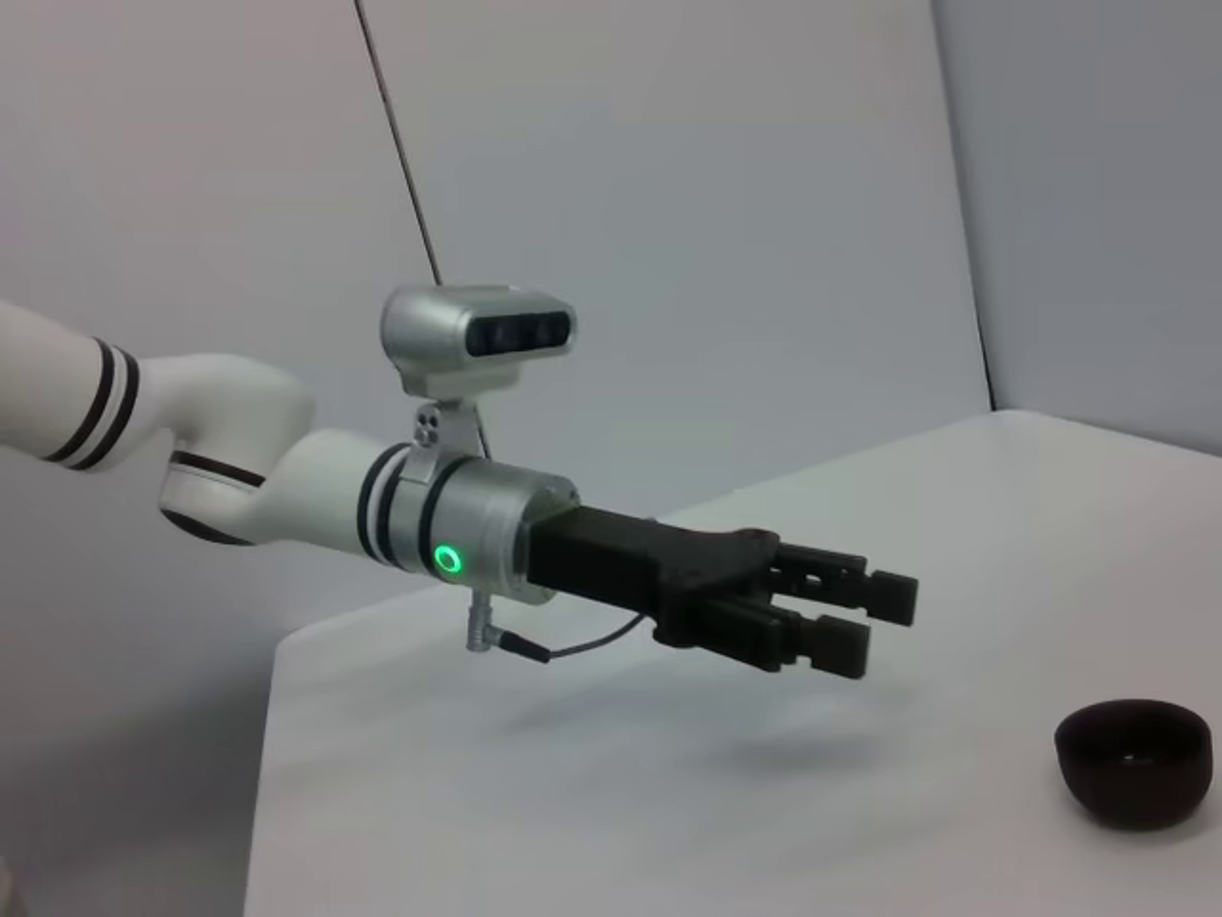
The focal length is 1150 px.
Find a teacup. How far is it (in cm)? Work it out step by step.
Position in the image: (1137, 763)
Endpoints: (1134, 700), (1134, 831)
Size in pixels = 831 - 700 = 131 px
Real size: about 4.9 cm
Depth = focal length * real size / size in pixels = 1150 * 4.9 / 131 = 43.0 cm
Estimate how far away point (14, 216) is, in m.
0.700
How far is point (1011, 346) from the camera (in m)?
0.895
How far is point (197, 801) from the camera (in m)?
0.816
